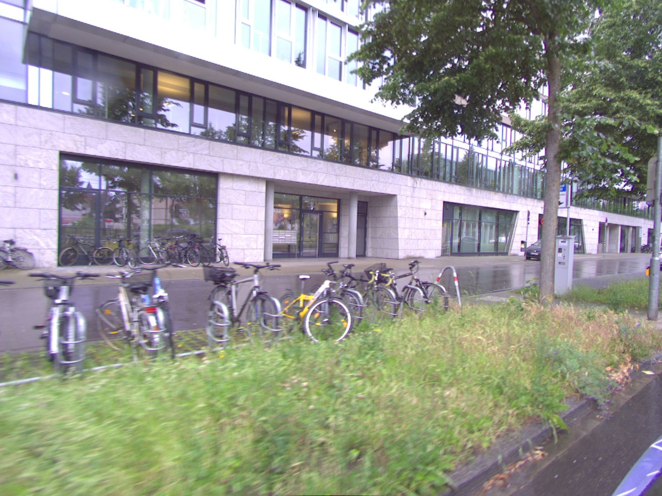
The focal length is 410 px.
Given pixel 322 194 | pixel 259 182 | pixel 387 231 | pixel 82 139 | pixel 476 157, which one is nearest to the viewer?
pixel 82 139

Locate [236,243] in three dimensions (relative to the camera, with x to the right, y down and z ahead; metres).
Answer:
(-4.03, -0.19, 17.54)

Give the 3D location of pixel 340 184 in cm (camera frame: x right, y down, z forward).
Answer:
(51, -310, 2073)

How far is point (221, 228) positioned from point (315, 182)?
202 inches

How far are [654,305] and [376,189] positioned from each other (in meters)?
15.4

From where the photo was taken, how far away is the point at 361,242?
26.1 meters

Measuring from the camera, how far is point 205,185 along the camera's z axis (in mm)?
18979

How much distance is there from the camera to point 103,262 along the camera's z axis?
14508 millimetres

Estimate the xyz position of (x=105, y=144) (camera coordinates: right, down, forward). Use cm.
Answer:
(-767, -339, 1401)

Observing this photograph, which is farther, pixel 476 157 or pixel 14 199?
pixel 476 157

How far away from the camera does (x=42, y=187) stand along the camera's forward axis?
1292 cm

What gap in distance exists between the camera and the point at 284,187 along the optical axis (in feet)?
69.5

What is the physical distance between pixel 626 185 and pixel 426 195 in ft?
43.9

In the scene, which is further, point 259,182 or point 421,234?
point 421,234

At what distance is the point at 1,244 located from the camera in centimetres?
1237

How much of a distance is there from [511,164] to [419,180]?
11.9 metres

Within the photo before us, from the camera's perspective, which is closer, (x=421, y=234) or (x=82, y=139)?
(x=82, y=139)

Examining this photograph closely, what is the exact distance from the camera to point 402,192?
23694 millimetres

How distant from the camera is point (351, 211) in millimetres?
22484

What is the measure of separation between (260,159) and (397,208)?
9139mm

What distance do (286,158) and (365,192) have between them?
6220 millimetres

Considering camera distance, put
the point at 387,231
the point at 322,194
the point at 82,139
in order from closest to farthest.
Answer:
the point at 82,139, the point at 322,194, the point at 387,231

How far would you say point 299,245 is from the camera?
22.2m
